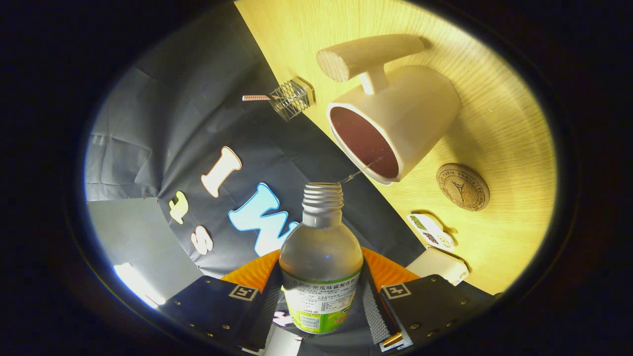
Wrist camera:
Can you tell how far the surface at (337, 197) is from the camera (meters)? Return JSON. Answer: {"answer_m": 0.106}
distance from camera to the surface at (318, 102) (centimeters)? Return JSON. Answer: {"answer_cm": 39.2}
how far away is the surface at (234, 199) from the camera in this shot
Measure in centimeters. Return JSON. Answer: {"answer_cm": 68.3}
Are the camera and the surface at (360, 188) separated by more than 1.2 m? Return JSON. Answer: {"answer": false}
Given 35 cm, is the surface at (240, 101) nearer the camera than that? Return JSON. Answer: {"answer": false}
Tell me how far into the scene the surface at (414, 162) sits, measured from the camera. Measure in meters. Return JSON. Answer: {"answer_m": 0.093}
